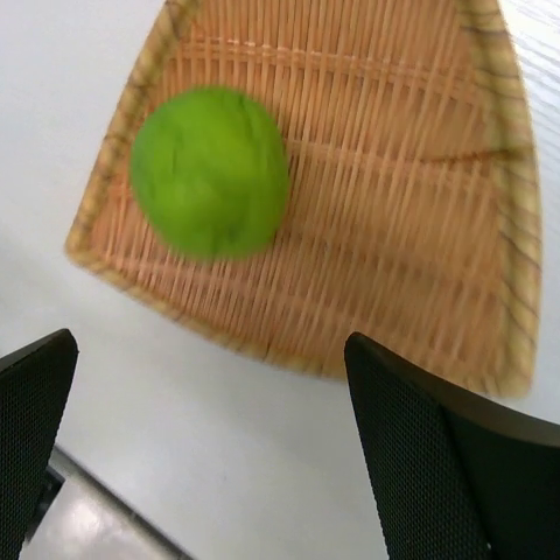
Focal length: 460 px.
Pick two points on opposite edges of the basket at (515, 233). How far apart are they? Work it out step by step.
True span ≈ 20.7 cm
Edges: (83, 198), (539, 198)
Span in pixels = 539 - 83 = 456 px
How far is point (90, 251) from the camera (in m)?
0.252
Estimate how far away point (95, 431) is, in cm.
35.3
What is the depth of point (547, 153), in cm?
18.9
